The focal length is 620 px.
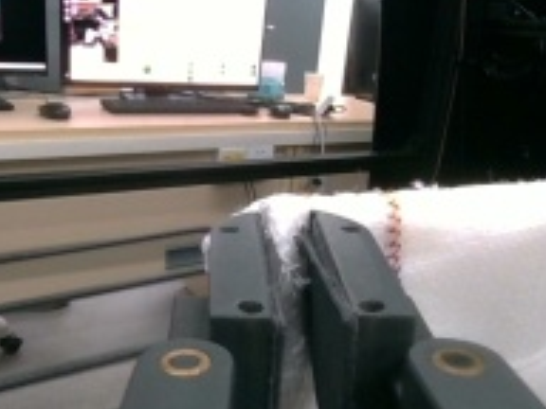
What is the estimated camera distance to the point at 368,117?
192.0 centimetres

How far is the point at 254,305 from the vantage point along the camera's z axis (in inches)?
3.28

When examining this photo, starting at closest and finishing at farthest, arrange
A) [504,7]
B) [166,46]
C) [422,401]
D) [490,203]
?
[422,401], [490,203], [504,7], [166,46]

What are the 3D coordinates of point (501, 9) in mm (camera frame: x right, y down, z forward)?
(528, -452, 1499)

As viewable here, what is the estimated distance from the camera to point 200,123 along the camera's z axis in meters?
1.594

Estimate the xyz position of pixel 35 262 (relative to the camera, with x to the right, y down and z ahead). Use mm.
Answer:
(-567, 139, 1425)

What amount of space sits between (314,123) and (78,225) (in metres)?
0.707

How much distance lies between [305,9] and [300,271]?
5.583 metres

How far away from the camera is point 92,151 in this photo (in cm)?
138.2

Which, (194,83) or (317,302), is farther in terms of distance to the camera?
(194,83)

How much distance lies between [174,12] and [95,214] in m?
0.660

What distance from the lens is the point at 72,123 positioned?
1417 millimetres

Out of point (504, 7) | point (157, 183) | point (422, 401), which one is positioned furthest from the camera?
point (504, 7)

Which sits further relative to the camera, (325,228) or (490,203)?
(490,203)

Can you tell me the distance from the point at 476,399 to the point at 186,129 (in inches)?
59.40

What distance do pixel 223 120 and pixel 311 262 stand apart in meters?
1.569

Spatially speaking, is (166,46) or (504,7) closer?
(504,7)

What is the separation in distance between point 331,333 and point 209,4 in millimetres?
1840

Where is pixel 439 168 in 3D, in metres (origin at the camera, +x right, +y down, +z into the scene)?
(0.403, -0.085, 1.555)

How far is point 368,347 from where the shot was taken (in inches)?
3.02

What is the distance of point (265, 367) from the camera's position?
81 mm

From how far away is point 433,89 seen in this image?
59.99 inches

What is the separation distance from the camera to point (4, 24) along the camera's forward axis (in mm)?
1590
